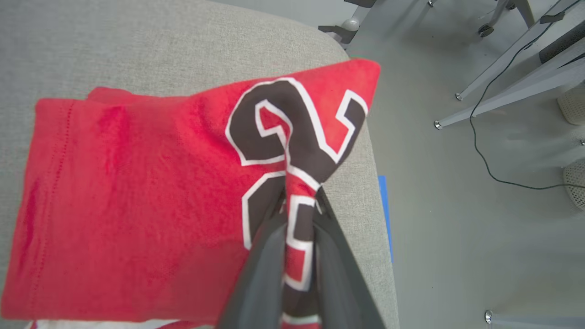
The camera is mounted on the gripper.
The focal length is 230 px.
Query: What's the depth to the garment at <137, 201>?
Result: 0.141m
Query: Which object has the greater depth, the spot at pixel <424, 210> or the spot at pixel <217, 64>?
Result: the spot at pixel <424, 210>
Query: the depth at the spot at pixel <417, 223>?
Result: 0.865m
Query: Would the spot at pixel <502, 187> be farther from the viewpoint than the spot at pixel <463, 271>?
Result: yes
Query: Assess if the spot at pixel <126, 185> is at a larger distance from the camera than the spot at pixel <472, 245>.
Result: no
Query: Estimate the true distance between the garment at <137, 201> and the spot at pixel <502, 187>.
Result: 1.499m
